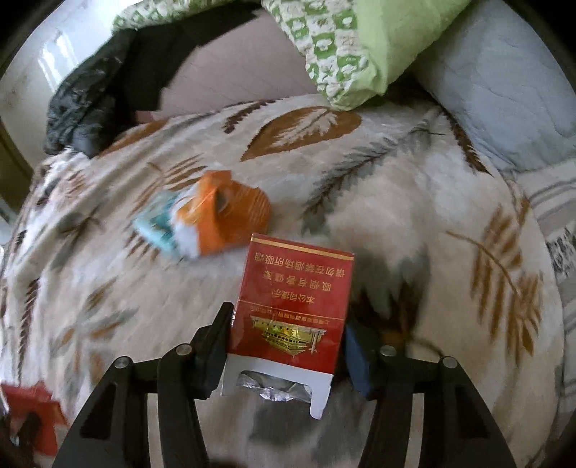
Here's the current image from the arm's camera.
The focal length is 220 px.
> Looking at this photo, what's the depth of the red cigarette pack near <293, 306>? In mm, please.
I'd estimate 101 mm.
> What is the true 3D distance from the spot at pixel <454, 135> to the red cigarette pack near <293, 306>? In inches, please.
Best guess: 13.5 in.
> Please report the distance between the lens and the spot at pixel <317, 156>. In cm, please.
Estimated at 22.0 cm.
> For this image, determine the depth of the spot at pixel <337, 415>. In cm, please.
Close to 10.1 cm.
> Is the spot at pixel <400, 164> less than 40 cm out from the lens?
Yes.
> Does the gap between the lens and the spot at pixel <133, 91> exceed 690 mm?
No.
